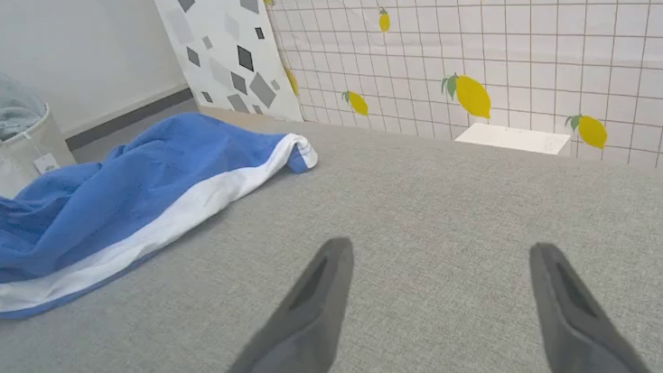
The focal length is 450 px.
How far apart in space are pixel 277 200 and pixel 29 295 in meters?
0.17

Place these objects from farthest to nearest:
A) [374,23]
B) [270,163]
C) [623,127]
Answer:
[374,23]
[623,127]
[270,163]

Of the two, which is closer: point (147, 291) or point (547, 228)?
point (547, 228)

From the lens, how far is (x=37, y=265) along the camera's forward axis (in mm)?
321

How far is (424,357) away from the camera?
202mm

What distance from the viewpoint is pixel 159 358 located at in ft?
0.85

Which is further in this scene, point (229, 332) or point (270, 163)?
point (270, 163)

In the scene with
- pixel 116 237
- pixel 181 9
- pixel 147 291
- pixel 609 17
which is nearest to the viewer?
pixel 147 291

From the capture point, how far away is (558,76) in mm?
774

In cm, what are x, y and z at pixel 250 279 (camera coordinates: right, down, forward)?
(-4.9, 5.9, 29.3)

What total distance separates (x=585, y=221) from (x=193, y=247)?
0.27 meters

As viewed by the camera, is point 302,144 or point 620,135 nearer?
point 302,144

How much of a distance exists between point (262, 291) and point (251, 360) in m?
0.21

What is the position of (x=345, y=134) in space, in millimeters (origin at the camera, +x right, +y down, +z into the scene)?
(18, -57, 500)

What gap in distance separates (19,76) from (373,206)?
187.3 cm

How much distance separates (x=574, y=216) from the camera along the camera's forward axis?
26.4 cm

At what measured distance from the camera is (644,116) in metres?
0.70

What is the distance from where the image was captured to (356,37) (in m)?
1.07

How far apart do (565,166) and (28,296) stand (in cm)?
39.5

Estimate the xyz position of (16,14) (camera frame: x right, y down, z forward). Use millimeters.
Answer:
(-1053, -581, 1743)

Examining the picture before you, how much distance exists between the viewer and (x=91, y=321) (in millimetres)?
306

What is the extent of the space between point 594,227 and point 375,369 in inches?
6.34

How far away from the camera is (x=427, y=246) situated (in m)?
0.27
